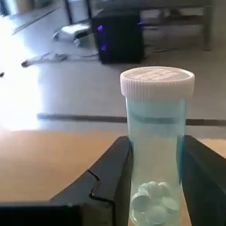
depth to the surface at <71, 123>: 197 cm.
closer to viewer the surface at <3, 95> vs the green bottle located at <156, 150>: The green bottle located at <156, 150>.
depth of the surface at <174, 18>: 297 cm.
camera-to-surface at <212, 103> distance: 193 cm.
